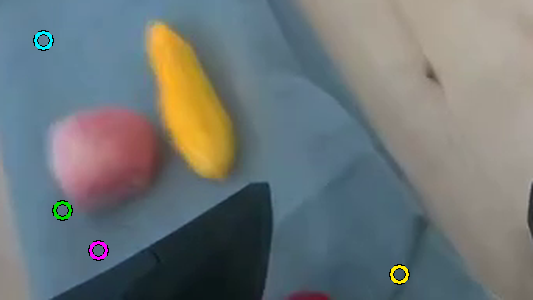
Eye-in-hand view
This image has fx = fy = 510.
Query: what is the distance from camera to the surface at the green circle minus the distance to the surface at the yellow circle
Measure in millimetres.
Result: 59
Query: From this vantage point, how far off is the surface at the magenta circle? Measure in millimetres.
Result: 168
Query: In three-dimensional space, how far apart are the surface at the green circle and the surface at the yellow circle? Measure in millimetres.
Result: 115
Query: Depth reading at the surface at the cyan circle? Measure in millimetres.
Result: 214
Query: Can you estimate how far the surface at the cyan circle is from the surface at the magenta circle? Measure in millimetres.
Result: 95
